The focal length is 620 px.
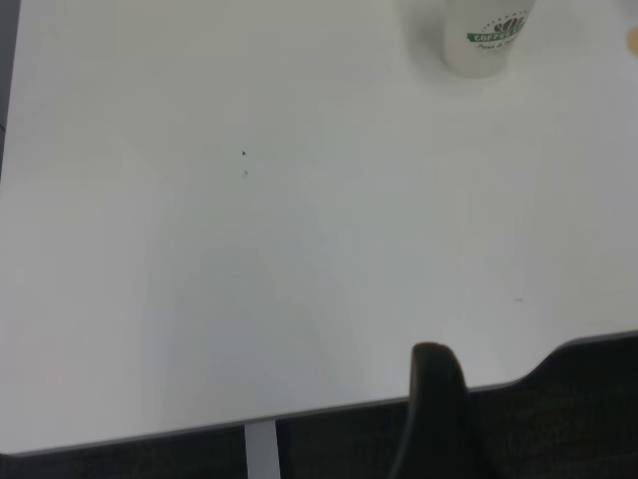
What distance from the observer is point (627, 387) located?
1361mm

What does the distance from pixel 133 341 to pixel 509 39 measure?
0.402 metres

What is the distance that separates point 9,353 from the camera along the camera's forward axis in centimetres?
49.2

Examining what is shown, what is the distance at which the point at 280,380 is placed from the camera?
46.7 centimetres

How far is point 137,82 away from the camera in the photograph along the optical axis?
23.91 inches

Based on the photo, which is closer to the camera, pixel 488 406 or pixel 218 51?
pixel 218 51

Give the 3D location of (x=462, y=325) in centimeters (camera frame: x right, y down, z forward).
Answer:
(11.0, 6.6, 47.7)

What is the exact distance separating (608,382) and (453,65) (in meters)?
1.046

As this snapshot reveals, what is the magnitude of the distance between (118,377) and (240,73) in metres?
0.303

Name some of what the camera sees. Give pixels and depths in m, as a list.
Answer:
- cup (484,36): 0.533 m

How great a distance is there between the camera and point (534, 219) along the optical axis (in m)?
0.515

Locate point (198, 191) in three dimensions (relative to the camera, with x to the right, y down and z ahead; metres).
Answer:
(-0.106, -0.042, 0.548)

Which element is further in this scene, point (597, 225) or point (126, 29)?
point (126, 29)

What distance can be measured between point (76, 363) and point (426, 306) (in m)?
0.273

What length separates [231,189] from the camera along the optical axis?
547 mm

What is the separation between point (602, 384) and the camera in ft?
4.486

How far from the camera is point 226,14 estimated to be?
25.20 inches

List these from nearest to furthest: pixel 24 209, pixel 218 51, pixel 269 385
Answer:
pixel 269 385 → pixel 24 209 → pixel 218 51
